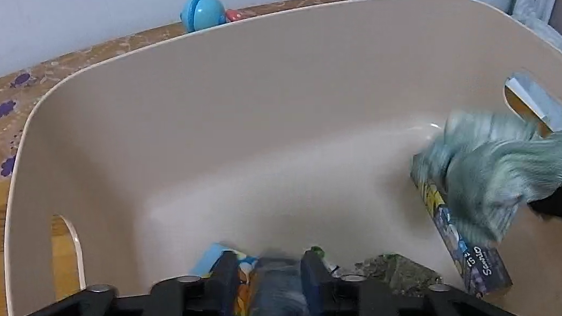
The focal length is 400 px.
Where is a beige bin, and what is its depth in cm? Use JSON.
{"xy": [279, 131], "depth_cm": 27.5}
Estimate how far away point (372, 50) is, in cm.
25.7
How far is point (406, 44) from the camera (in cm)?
26.2
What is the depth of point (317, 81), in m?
0.257
